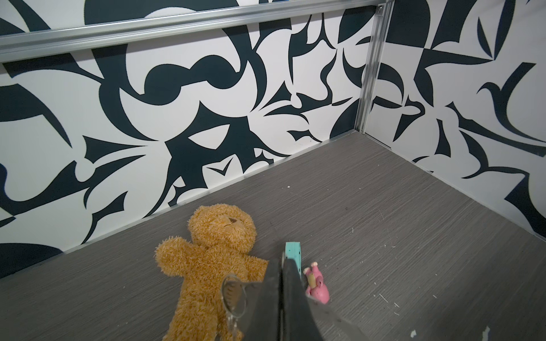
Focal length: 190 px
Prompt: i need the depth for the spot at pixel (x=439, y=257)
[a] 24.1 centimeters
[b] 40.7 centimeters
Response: b

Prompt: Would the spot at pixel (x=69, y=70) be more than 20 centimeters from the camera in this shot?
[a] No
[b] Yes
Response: b

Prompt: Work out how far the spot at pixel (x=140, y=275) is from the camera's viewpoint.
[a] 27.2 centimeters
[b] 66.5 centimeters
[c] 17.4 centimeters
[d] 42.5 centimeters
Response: d

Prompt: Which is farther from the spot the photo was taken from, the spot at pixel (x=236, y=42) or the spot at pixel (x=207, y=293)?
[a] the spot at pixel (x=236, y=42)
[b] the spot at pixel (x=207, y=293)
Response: a

